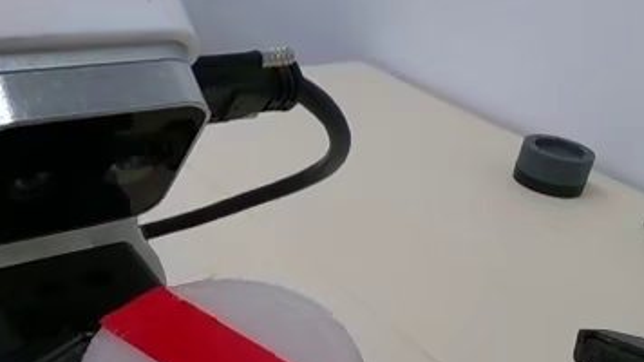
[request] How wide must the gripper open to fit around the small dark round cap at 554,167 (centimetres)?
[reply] 5.8 cm
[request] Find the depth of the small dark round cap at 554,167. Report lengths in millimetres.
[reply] 600 mm
